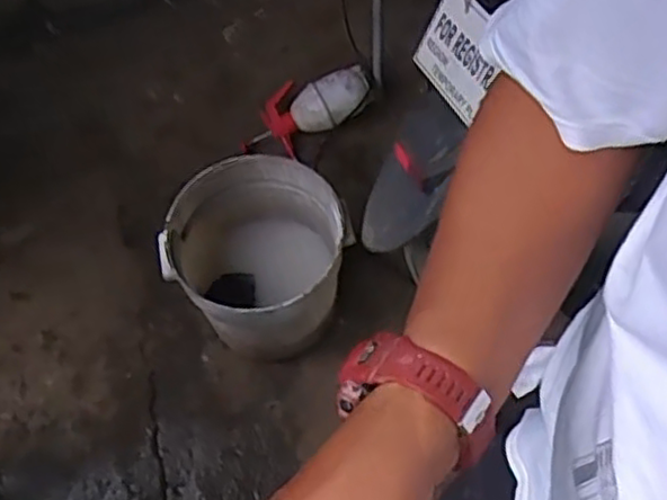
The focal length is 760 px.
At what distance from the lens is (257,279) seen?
151.3 centimetres

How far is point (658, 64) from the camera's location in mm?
324

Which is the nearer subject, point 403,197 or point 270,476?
point 403,197

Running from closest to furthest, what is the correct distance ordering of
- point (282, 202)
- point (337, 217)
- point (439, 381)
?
point (439, 381) → point (337, 217) → point (282, 202)

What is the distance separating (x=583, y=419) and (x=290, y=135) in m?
1.354

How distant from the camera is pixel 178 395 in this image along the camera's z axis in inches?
58.16

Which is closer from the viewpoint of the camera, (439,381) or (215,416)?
(439,381)

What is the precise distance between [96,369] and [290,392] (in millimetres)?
407

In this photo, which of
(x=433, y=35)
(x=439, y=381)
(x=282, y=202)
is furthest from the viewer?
(x=282, y=202)

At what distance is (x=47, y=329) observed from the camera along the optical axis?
61.61 inches

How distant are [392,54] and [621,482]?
1.466m

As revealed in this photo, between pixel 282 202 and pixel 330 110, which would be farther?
pixel 330 110

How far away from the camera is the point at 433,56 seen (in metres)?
1.076

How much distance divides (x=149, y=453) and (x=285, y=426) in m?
0.273

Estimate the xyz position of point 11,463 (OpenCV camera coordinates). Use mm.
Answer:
(-620, 411, 1447)

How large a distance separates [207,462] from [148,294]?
0.379 metres

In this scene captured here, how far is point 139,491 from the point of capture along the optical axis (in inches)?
55.36

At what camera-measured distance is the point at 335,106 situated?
1.696 metres

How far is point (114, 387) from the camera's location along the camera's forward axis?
1.489m

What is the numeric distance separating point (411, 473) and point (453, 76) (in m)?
0.801

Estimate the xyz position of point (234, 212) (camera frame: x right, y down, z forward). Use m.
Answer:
(-0.185, -0.071, 1.419)

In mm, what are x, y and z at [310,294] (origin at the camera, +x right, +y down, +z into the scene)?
(-39, 74, 1268)

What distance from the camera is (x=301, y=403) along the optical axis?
140.7cm
